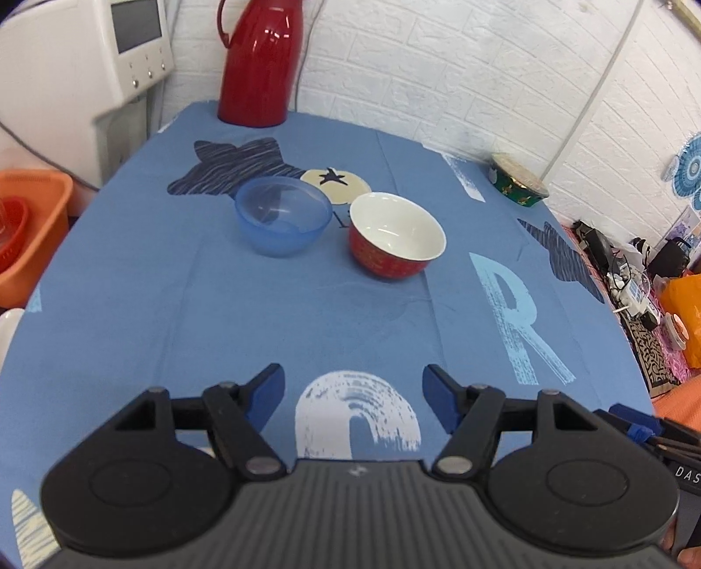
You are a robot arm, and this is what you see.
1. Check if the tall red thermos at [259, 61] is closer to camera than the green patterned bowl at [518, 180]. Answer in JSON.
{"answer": true}
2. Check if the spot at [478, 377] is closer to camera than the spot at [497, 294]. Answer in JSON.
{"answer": true}
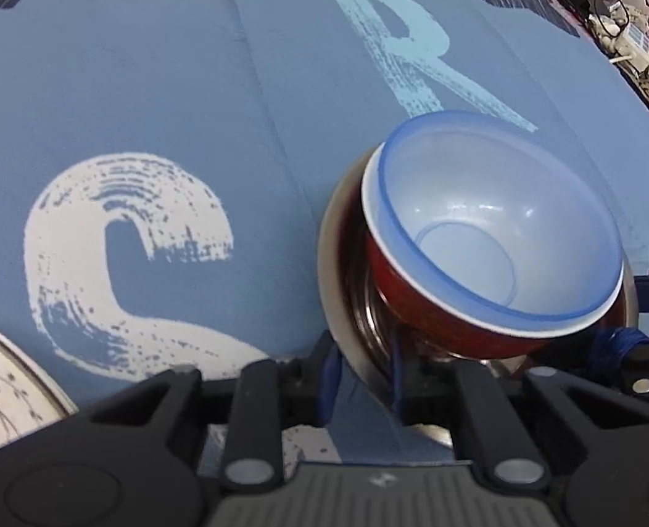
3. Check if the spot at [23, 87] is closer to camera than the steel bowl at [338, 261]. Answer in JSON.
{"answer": false}
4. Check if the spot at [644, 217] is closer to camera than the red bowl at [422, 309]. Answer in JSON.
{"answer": false}
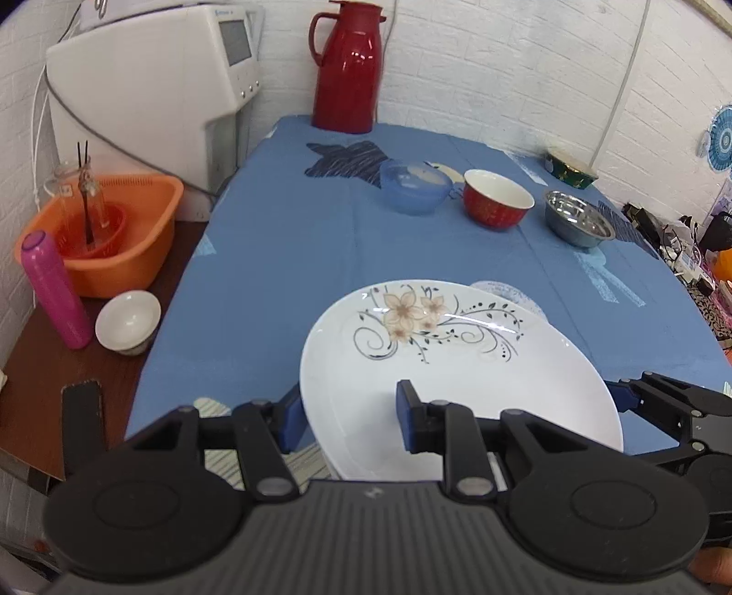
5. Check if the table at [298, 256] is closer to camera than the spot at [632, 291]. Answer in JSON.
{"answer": true}
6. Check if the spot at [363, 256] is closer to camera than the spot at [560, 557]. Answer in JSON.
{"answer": false}
